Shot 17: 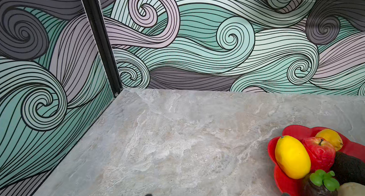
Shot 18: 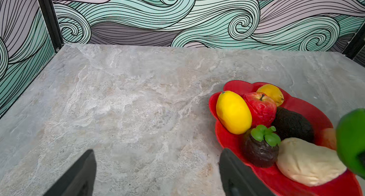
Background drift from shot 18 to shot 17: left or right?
right
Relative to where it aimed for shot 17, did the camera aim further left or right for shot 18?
right
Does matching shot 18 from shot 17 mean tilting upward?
no
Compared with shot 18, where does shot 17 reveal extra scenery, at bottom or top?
top
